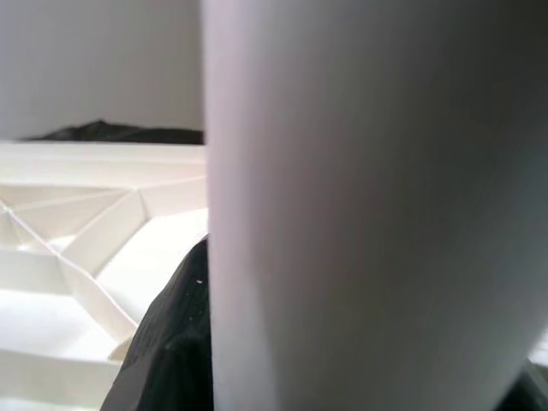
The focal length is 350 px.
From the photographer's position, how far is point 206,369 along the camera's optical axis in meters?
0.07

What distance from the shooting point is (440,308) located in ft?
0.19

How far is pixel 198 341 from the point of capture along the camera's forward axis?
0.06 metres

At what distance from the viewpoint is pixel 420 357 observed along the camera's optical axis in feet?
0.20

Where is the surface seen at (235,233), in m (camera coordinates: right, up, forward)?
(-0.007, -0.006, 0.062)

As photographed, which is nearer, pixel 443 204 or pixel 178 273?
pixel 443 204

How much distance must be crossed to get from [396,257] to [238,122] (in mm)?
32

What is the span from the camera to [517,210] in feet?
0.17

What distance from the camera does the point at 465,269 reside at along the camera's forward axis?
0.06m

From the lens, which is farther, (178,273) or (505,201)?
(178,273)

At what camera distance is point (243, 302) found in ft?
0.21

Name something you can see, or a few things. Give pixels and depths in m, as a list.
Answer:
- leg (368, 205): 0.052 m

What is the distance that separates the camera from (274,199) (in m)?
0.06

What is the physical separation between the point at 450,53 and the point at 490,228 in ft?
0.09

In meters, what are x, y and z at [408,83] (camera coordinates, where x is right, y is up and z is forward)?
(0.018, 0.016, 0.047)

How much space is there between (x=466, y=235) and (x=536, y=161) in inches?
0.57
